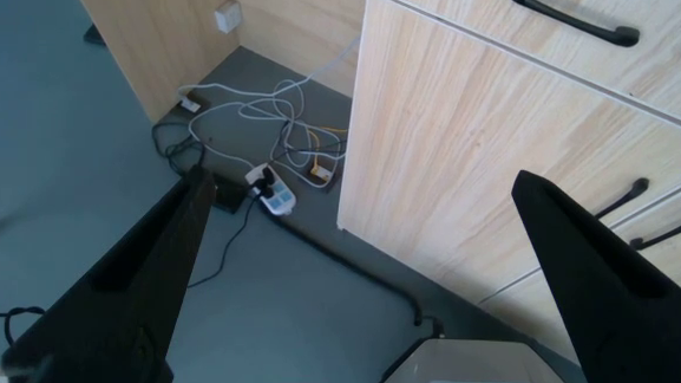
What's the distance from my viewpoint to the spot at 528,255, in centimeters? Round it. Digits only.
72
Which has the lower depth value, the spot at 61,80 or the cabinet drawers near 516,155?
cabinet drawers near 516,155
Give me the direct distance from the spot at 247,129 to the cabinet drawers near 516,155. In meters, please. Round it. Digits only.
0.87
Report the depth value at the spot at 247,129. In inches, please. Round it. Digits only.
48
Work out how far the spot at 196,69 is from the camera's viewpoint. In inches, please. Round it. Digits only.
50
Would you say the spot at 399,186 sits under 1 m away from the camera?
Yes
